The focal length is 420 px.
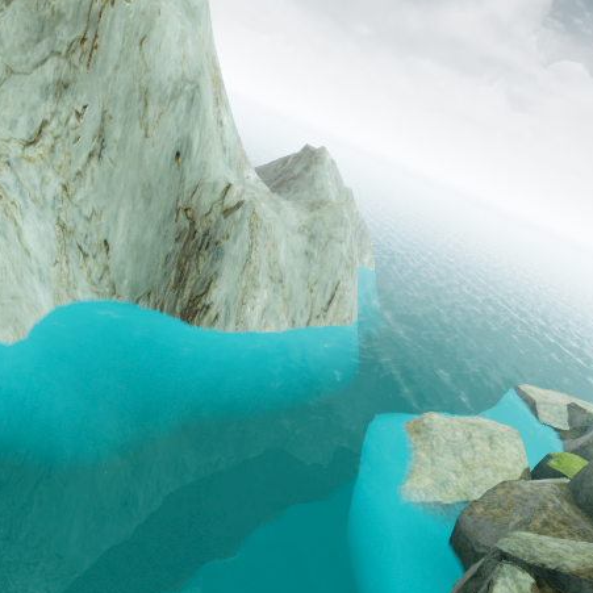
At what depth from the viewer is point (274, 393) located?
23.5m

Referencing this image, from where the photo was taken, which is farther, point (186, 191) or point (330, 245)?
point (330, 245)

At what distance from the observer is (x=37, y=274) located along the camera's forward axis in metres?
17.4

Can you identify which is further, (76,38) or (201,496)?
(201,496)

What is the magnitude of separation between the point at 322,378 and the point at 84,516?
14177 millimetres

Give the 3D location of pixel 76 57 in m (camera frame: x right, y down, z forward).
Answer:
(-8.53, -9.32, 18.03)

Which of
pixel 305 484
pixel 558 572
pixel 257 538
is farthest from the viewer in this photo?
pixel 305 484

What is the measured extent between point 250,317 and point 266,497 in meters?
9.60

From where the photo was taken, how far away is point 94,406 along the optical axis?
58.1 feet

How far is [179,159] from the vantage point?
19858mm

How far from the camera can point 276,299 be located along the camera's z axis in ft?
74.4

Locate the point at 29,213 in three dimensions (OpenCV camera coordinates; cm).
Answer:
(-1016, -309, 1731)

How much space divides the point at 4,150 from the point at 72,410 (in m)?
10.0

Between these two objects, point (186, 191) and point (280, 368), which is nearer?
point (186, 191)

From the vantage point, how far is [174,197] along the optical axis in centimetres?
2016

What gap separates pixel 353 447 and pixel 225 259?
56.1 ft

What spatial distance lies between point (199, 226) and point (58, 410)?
9.64 m

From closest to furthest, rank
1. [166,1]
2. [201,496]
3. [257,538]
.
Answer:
[257,538]
[166,1]
[201,496]

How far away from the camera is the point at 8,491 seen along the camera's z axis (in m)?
16.1

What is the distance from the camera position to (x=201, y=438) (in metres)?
21.2

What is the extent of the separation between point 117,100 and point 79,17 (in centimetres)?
300

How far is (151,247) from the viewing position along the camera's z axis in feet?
67.1

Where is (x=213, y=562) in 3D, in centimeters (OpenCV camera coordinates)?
(-287, 933, 1436)
